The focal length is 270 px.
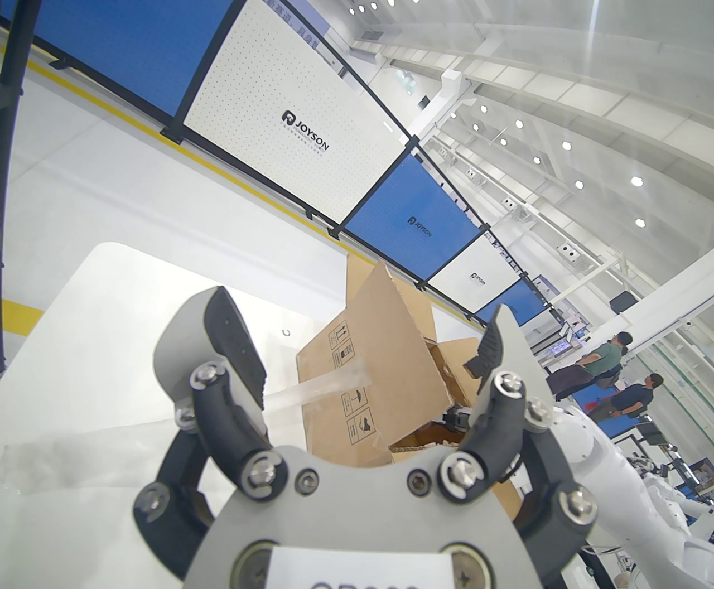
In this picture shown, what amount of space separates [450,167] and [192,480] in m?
7.031

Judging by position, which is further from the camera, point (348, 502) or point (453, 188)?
point (453, 188)

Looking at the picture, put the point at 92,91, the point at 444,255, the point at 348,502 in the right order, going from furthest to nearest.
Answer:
1. the point at 444,255
2. the point at 92,91
3. the point at 348,502

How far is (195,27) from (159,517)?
231.0 centimetres

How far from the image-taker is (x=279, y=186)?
2230 mm

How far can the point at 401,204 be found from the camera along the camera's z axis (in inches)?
104.56

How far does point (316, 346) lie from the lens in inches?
18.79

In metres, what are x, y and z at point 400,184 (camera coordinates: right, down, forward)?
(0.348, -1.038, 2.484)

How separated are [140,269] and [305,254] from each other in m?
1.688

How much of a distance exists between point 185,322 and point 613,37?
6.156 meters

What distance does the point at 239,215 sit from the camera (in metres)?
1.779

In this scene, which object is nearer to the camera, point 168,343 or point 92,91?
point 168,343

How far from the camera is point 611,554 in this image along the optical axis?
1836 millimetres

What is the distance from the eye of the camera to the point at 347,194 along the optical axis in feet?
8.018

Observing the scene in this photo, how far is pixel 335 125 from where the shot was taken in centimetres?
199.9

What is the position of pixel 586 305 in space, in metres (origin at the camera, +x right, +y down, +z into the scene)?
(4.759, 0.220, 5.501)

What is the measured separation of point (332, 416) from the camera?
38.8 cm

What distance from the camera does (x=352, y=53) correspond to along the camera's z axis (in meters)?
5.600

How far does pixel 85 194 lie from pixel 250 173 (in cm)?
119.0

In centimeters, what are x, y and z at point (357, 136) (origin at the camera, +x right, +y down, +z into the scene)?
(-4.7, -126.3, 209.8)

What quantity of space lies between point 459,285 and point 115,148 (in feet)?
12.127

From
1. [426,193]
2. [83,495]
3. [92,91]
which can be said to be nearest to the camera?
[83,495]

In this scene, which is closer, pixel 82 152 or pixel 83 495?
pixel 83 495
